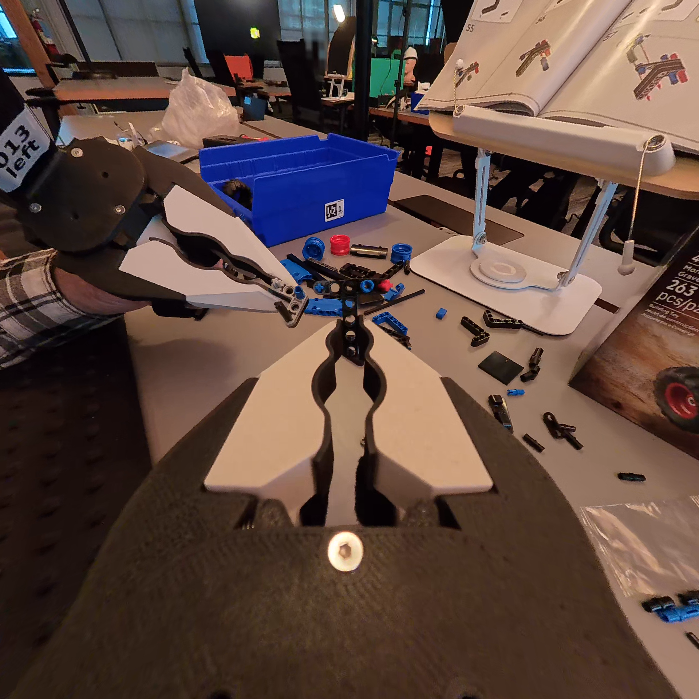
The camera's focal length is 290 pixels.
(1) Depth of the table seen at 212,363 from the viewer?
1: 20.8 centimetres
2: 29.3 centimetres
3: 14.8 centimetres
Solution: 2
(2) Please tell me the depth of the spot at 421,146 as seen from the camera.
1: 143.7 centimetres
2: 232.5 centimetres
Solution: 2
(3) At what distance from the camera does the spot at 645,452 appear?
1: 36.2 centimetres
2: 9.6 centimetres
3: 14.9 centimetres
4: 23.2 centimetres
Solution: 4
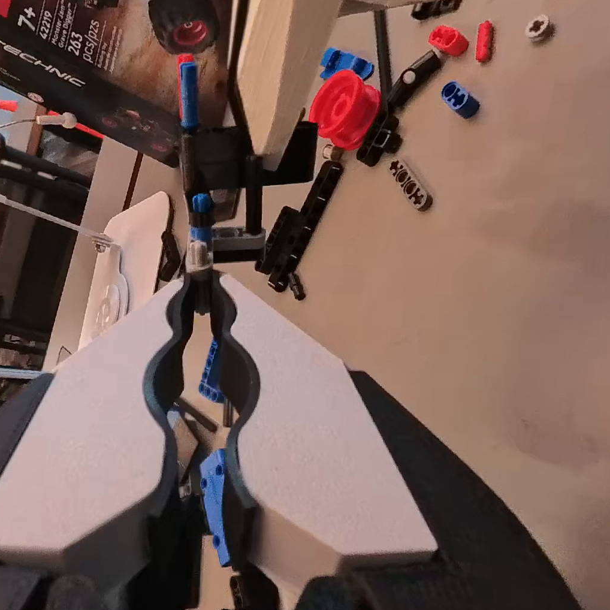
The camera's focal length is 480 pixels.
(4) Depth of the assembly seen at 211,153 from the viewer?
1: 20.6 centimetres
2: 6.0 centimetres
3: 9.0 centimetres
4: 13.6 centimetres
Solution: 4
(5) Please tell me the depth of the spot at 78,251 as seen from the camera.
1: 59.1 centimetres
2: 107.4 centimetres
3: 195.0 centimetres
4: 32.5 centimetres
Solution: 1
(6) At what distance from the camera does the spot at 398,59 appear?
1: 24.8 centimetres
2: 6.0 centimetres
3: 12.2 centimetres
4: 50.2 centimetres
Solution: 1
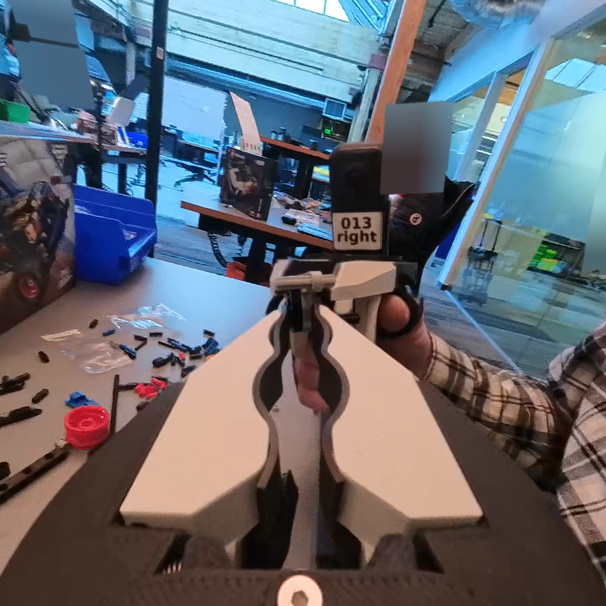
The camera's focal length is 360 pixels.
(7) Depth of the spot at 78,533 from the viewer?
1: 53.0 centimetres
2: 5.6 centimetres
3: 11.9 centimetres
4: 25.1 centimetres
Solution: 2
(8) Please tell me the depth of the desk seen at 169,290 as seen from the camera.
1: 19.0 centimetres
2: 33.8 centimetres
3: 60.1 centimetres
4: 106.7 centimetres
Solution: 3
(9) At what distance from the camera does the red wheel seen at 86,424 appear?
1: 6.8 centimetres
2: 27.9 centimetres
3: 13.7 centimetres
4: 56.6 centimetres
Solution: 2
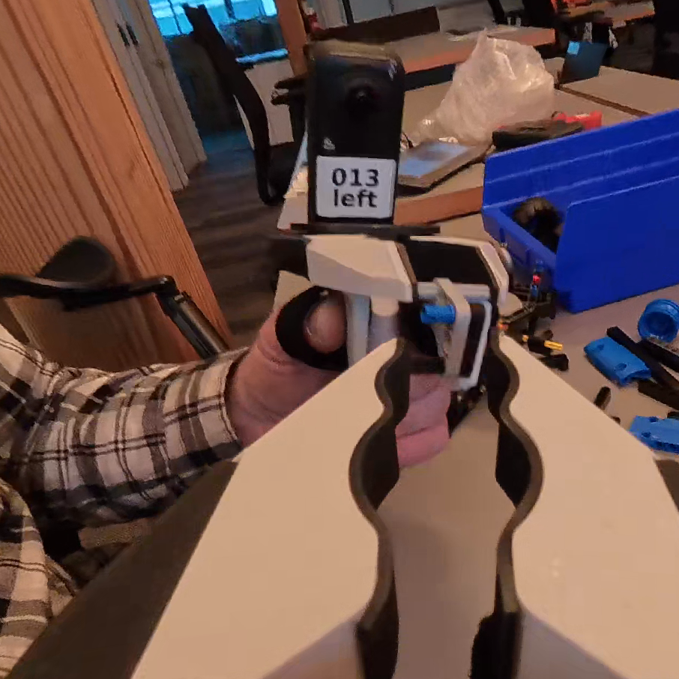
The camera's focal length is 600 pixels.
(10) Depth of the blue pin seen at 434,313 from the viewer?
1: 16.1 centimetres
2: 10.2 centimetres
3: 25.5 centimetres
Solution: 1
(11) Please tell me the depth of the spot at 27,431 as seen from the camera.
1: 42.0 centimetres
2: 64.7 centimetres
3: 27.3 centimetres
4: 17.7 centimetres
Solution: 1
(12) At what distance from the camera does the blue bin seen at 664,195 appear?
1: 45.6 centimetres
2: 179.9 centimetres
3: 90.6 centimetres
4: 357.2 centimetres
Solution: 1
